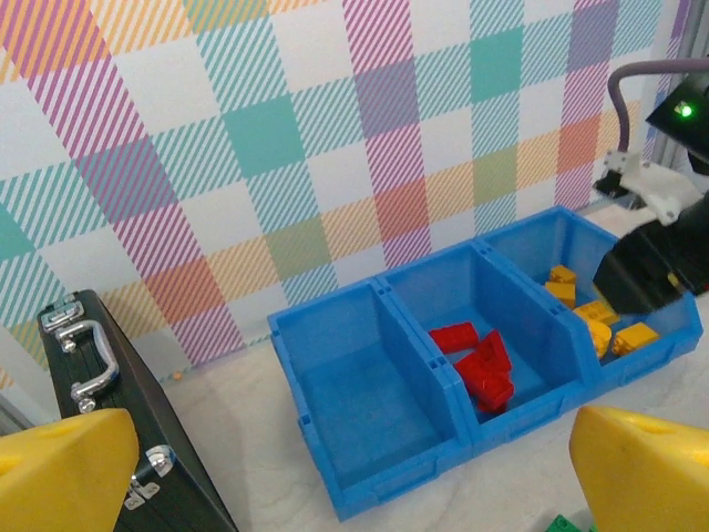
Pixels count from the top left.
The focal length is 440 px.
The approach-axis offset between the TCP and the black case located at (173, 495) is 14.8 cm.
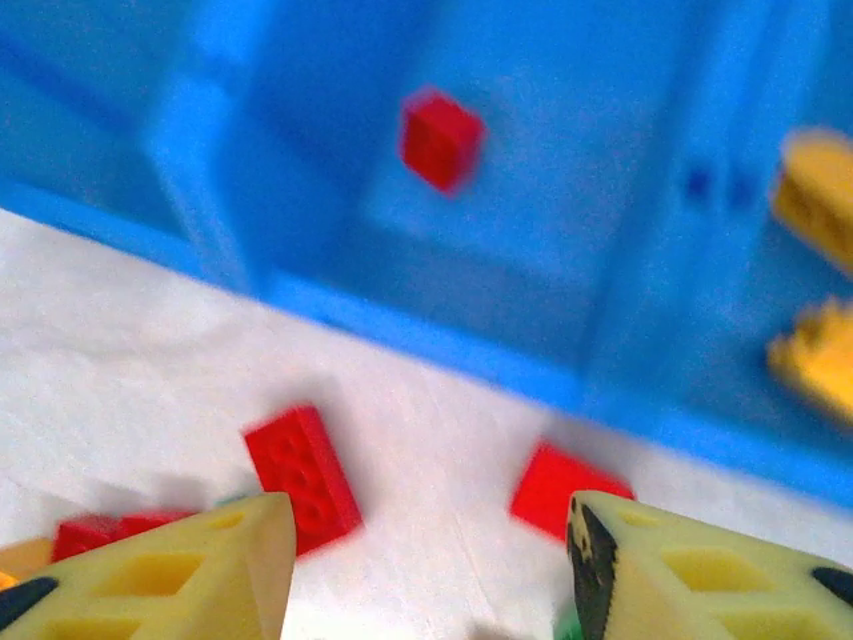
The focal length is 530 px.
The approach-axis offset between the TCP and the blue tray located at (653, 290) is 5.3 cm.
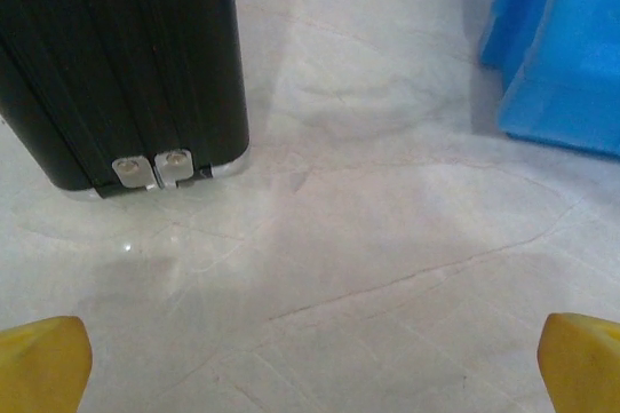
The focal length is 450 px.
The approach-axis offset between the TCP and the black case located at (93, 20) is 3.1 cm.
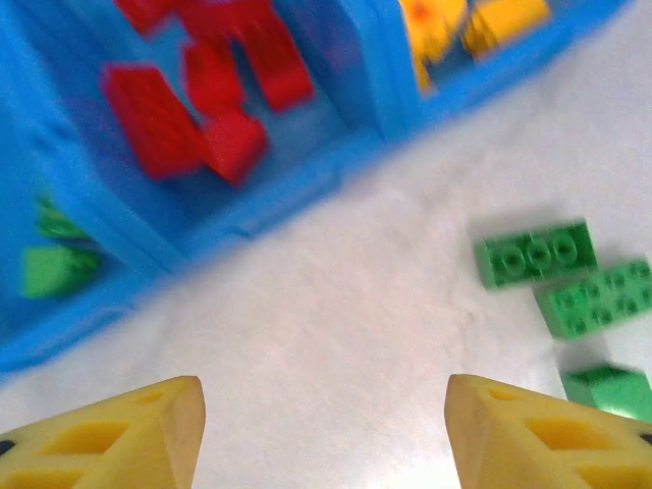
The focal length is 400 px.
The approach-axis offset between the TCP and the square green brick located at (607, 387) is 9.5 cm.
